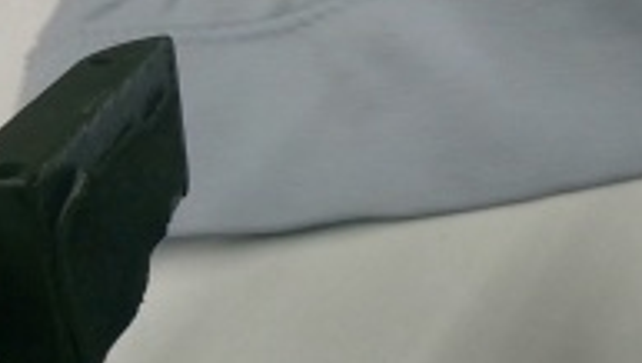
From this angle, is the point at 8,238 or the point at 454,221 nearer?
the point at 8,238

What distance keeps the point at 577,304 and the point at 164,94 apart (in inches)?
3.34

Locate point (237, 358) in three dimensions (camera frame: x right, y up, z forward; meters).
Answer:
(-0.016, -0.034, 0.149)

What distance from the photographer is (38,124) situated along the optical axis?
81 mm

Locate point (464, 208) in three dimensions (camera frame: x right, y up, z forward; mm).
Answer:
(30, -5, 150)

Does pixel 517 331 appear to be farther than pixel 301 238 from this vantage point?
No

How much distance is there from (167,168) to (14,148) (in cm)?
2.2

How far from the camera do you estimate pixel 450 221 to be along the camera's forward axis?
0.15 metres

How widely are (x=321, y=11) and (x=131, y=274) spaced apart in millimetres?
122

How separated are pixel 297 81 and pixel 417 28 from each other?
0.109 feet

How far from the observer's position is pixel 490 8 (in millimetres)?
176

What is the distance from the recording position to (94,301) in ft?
0.26

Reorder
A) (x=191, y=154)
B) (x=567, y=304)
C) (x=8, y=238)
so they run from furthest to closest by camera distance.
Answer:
(x=191, y=154), (x=567, y=304), (x=8, y=238)

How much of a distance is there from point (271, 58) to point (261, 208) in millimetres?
45

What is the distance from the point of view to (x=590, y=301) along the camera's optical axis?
133 millimetres

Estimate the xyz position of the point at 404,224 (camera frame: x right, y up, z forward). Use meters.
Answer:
(0.018, -0.009, 0.153)

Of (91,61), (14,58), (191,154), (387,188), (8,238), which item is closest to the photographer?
(8,238)

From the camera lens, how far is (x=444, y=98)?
0.17 metres

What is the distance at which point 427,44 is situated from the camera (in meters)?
0.18

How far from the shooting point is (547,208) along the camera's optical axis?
0.476 feet

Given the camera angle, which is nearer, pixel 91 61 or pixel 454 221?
pixel 91 61

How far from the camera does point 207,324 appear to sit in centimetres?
15.5

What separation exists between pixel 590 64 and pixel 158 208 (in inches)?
4.30
